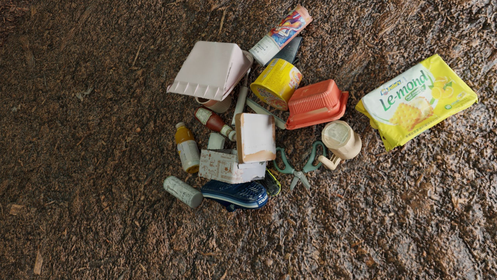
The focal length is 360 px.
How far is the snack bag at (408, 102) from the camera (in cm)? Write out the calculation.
Edges: (371, 127), (458, 75)
Physical span ≈ 24.9 cm
Span in pixels = √((458 − 371)² + (127 − 75)²) = 101 px
Distance = focal length × physical span / span in pixels = 360 × 24.9 / 101 = 88.8 cm
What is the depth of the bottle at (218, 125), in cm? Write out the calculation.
Edges: (194, 111), (236, 139)
Physical span ≈ 16.8 cm
Span in pixels = √((236 − 194)² + (139 − 111)²) = 50 px
Distance = focal length × physical span / span in pixels = 360 × 16.8 / 50 = 121.0 cm
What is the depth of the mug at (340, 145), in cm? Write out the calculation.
Edges: (334, 120), (334, 169)
Physical span ≈ 13.1 cm
Span in pixels = 169 − 120 = 49 px
Distance = focal length × physical span / span in pixels = 360 × 13.1 / 49 = 96.2 cm
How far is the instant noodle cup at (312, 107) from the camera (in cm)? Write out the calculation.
Edges: (289, 110), (348, 95)
Physical span ≈ 16.8 cm
Span in pixels = √((348 − 289)² + (110 − 95)²) = 61 px
Distance = focal length × physical span / span in pixels = 360 × 16.8 / 61 = 99.1 cm
